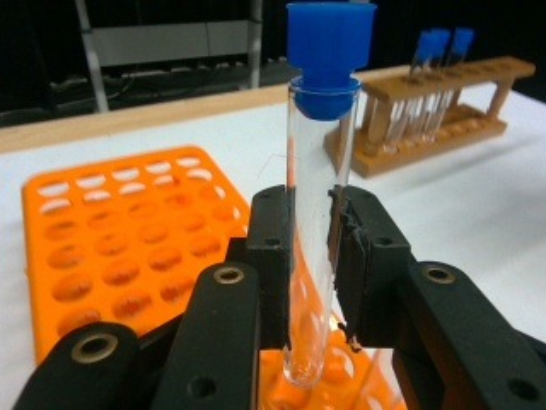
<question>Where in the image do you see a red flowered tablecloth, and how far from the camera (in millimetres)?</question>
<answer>not in frame</answer>
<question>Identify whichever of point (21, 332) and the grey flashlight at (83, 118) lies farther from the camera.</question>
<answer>not in the image</answer>
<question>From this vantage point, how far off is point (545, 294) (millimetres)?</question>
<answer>263 millimetres</answer>
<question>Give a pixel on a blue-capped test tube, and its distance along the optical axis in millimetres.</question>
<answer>(316, 212), 74 millimetres</answer>
